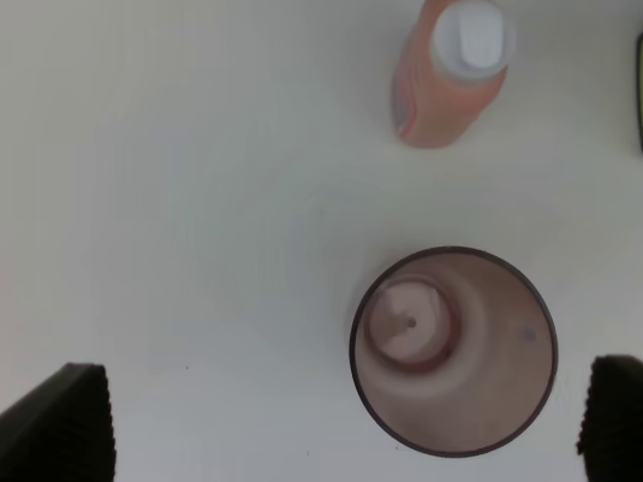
[INFO] L/R offset to the pink bottle (centimeters; count left as positive): -3.8
[INFO] tool tip to the pink bottle along axis (centimeters): 13.4
